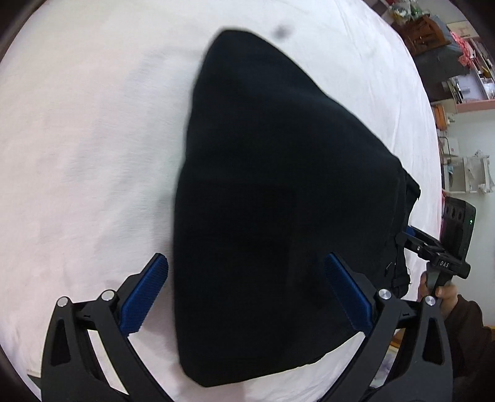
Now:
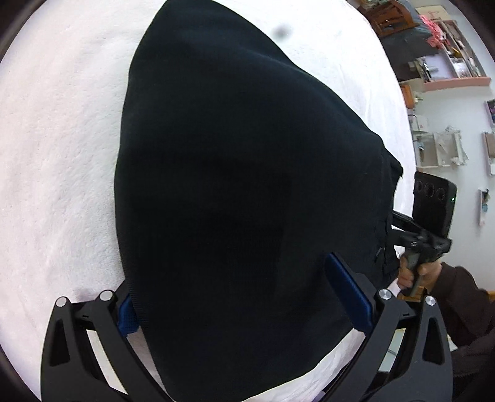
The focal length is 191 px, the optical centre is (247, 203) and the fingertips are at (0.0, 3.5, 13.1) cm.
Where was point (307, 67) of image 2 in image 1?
[338, 92]
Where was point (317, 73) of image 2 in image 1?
[348, 95]
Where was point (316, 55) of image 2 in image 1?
[349, 77]
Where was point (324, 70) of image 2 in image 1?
[355, 92]
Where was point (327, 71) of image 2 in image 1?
[358, 94]
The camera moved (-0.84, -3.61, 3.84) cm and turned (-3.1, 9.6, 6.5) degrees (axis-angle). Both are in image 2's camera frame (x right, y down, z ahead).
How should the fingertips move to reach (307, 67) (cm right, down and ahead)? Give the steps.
Same point in image 1: (338, 92)
Lens distortion: too large to triangulate
Depth by eye: about 16.8 cm
Right of the camera: about 6.8 cm
Down from the camera: about -15.5 cm
From the fingertips = (right, down, depth) - fingertips = (6.8, -15.5, 16.8) - (0.0, 3.5, 13.1) = (6.8, -19.0, 3.7) cm
Between the fingers? no
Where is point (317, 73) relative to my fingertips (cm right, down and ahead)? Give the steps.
Same point in image 1: (348, 95)
Lens distortion: too large to triangulate
Depth by eye: about 18.0 cm
Right of the camera: about 8.5 cm
Down from the camera: about -15.9 cm
From the fingertips = (right, down, depth) - fingertips = (8.5, -15.9, 18.0) - (0.0, 3.5, 13.1) = (8.5, -19.4, 4.9) cm
Between the fingers? no
